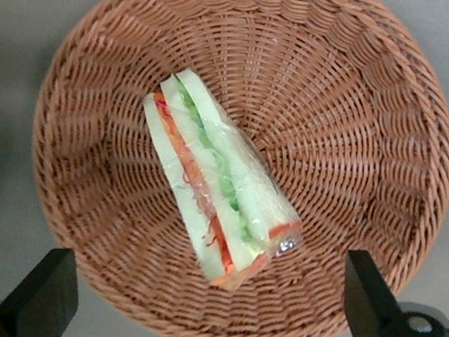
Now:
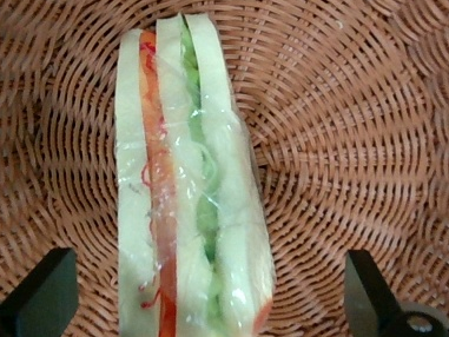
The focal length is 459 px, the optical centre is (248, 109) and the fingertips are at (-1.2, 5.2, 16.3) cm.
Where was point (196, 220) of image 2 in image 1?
[220, 190]
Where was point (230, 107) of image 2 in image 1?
[221, 121]
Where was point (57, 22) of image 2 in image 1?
[100, 107]
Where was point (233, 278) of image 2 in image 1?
[251, 214]
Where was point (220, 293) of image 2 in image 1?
[247, 225]
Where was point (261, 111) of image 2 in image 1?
[246, 115]
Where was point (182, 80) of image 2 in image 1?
[187, 115]
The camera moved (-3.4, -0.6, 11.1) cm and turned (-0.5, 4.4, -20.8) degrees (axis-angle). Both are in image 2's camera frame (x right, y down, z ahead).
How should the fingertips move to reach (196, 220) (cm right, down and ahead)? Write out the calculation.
Same point in image 1: (220, 190)
Lens distortion: small
Without the rotation = (220, 190) rotated by (0.5, -4.4, 20.8) degrees = (159, 165)
Disparity in y = 165 - 220 = -55 px
Pixels from centre = 165 - 109 = 56 px
Depth = (focal length * move down - pixels from centre * move ahead) / disparity = (459 * (-0.6) - 56 * 11.1) / (-55) = (-275.4 - 621.6) / (-55) = -897 / (-55) = 16.3 cm
Right of the camera = (x - centre x) * depth / focal length = (196 - 248) * 16.3 / 459 = -1.8 cm
Down from the camera = (y - centre y) * depth / focal length = (220 - 109) * 16.3 / 459 = 3.9 cm
Offset = (right, down, depth) - fingertips = (-1.8, 3.9, 16.3) - (-1.2, 5.2, 16.3) = (-0.6, -1.3, 0.0) cm
Is that point where the fingertips would close? maybe
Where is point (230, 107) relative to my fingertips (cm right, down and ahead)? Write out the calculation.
Same point in image 1: (221, 121)
Lens distortion: small
Without the rotation = (221, 121) rotated by (0.5, -4.4, 20.8) degrees = (184, 100)
Disparity in x = 184 - 230 = -46 px
Pixels from centre = 184 - 248 = -64 px
Depth = (focal length * move right - pixels from centre * move ahead) / disparity = (459 * (-3.4) - (-64) * 11.1) / (-46) = (-1560.6 - (-710.4)) / (-46) = -850.2 / (-46) = 18.5 cm
Right of the camera = (x - centre x) * depth / focal length = (230 - 248) * 18.5 / 459 = -0.7 cm
Down from the camera = (y - centre y) * depth / focal length = (107 - 109) * 18.5 / 459 = -0.1 cm
Offset = (right, down, depth) - fingertips = (-0.7, -0.1, 18.5) - (-1.2, 5.2, 16.3) = (0.5, -5.3, 2.2) cm
Is that point where the fingertips would close? no
